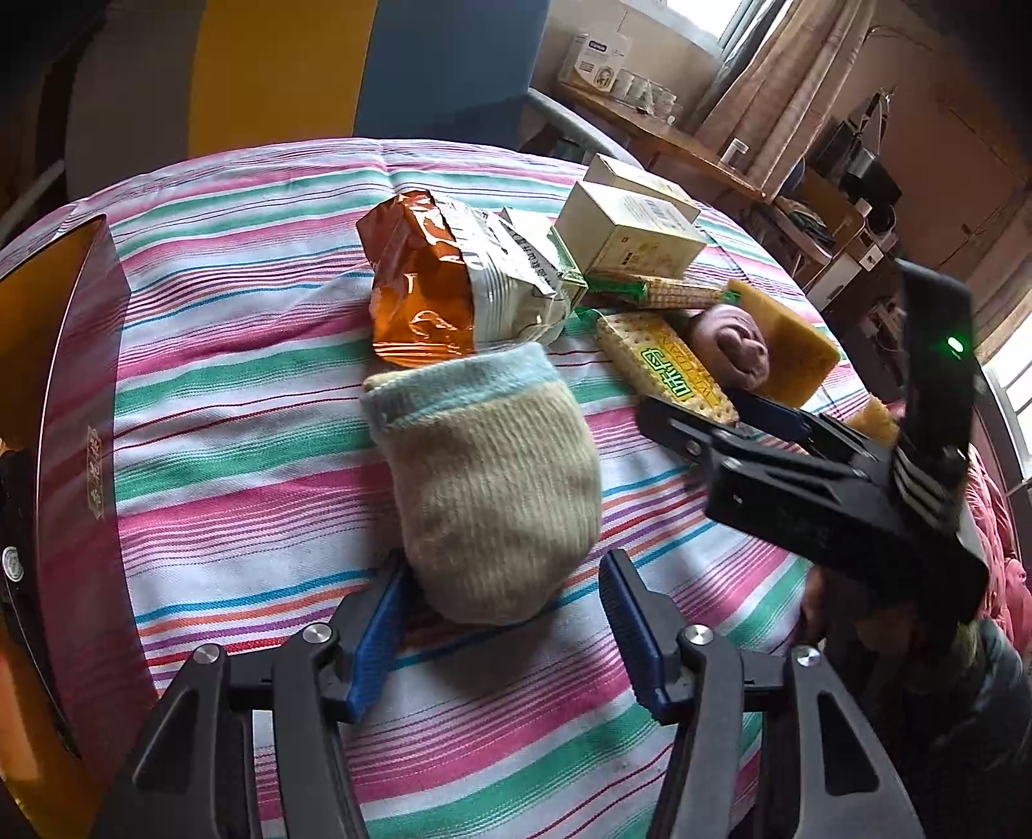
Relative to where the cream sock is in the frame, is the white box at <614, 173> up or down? up
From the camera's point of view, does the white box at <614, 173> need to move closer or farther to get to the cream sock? closer
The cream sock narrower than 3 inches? yep
